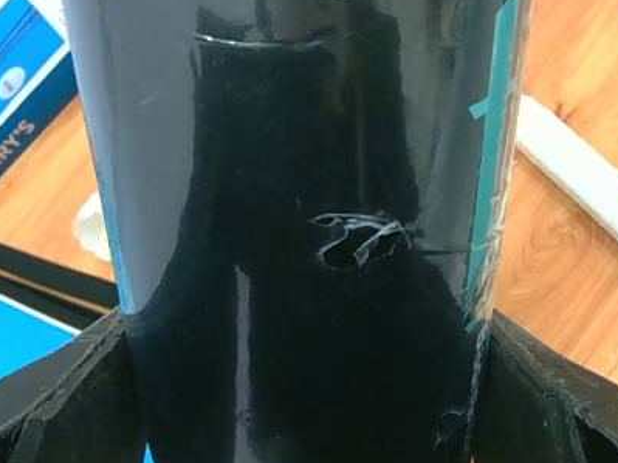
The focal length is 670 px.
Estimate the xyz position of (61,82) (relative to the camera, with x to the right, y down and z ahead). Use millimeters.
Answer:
(-191, -114, 517)

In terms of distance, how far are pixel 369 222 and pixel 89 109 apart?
4.1cm

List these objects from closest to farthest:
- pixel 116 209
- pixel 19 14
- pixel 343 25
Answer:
1. pixel 343 25
2. pixel 116 209
3. pixel 19 14

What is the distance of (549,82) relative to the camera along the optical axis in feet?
1.285

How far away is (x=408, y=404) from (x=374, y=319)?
0.018 meters

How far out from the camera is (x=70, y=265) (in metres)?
0.483

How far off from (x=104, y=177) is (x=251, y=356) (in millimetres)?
33

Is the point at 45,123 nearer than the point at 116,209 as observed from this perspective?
No

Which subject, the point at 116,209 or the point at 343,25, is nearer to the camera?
the point at 343,25

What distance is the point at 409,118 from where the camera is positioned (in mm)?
79

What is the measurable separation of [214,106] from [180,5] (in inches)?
0.46

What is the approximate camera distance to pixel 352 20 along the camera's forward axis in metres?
0.073

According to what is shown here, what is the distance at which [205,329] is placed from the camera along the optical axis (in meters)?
0.095

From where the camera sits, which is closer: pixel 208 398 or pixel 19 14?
pixel 208 398

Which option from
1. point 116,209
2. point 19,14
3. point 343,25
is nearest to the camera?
point 343,25

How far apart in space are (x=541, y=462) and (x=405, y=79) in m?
0.058

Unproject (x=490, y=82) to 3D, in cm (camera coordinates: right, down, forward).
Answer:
(2.3, -1.9, 8.3)

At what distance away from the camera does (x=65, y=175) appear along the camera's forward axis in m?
0.512

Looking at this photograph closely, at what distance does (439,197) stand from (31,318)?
432 mm

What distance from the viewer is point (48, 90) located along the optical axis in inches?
20.31

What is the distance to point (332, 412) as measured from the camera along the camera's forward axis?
9.7 centimetres

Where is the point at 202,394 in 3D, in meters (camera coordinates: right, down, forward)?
(-0.016, 0.025, 0.102)

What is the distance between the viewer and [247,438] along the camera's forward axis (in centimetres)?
10.1
